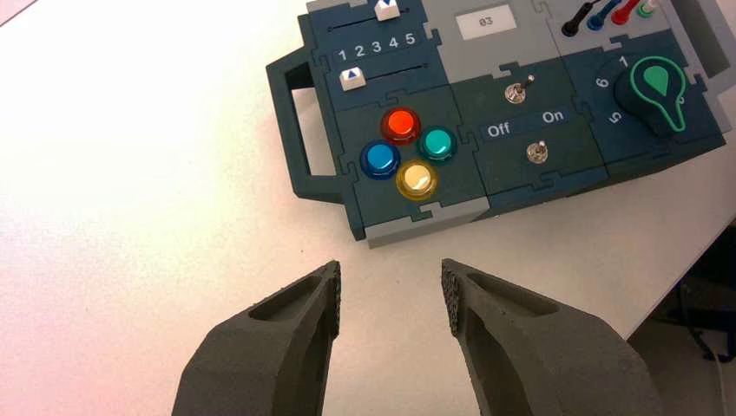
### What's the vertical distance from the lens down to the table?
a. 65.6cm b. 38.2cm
b

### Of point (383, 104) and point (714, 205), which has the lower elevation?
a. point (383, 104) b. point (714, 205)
b

